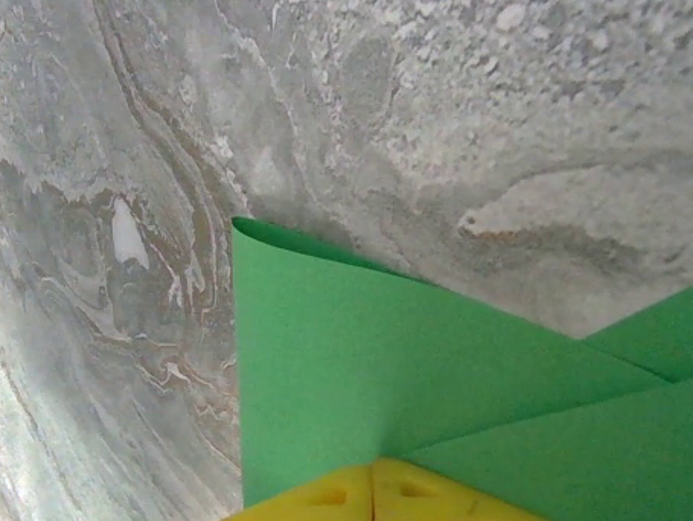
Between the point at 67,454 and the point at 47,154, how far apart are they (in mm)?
136

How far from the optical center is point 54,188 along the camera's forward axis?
194mm

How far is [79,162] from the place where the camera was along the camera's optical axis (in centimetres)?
17.2

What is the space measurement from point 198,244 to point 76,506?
19.8 cm

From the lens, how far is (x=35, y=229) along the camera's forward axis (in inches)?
8.73

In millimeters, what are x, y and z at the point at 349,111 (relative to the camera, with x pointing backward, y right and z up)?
(-85, 0, 21)

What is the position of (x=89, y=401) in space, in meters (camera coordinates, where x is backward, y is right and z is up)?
(-0.214, -0.092, -0.050)

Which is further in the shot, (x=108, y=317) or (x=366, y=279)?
(x=108, y=317)

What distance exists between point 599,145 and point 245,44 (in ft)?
0.211

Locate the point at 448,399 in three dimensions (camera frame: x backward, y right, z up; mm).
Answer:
(-80, 14, -19)

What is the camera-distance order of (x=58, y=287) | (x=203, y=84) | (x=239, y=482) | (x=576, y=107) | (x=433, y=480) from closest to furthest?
1. (x=576, y=107)
2. (x=433, y=480)
3. (x=203, y=84)
4. (x=239, y=482)
5. (x=58, y=287)

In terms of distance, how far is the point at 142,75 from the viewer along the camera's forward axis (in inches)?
5.18

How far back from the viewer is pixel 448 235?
76 millimetres

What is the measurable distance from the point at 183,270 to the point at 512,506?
0.292 ft

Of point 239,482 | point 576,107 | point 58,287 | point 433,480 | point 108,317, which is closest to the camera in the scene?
point 576,107

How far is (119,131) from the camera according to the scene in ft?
0.482

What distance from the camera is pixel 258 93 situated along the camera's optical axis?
0.101 metres

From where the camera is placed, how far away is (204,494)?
152 mm

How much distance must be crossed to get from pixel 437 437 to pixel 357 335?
19 millimetres

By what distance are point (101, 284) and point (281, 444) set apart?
0.309ft

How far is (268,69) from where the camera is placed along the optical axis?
0.319 ft

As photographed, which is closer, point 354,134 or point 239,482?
point 354,134
